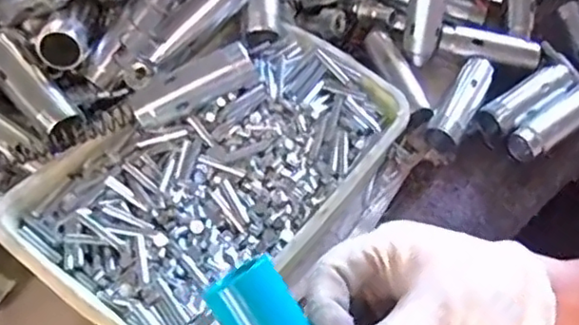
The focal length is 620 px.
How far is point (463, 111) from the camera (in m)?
0.386
